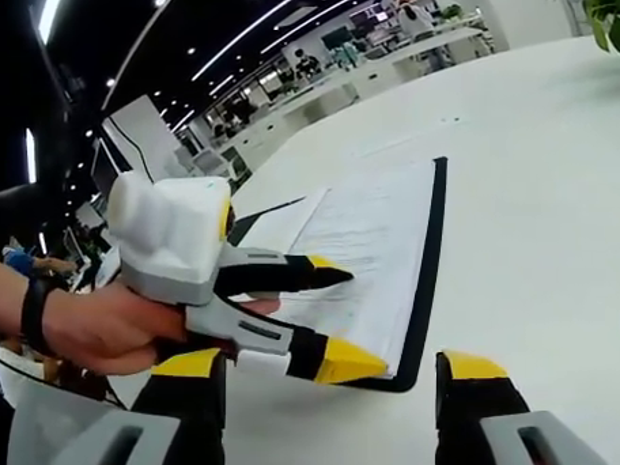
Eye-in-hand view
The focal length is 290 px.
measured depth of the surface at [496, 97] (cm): 43.3
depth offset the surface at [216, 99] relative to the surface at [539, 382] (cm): 510.3
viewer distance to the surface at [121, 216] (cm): 12.9
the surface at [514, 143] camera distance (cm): 29.6
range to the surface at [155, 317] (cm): 15.6
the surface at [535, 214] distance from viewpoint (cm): 20.3
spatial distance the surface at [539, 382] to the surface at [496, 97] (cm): 53.4
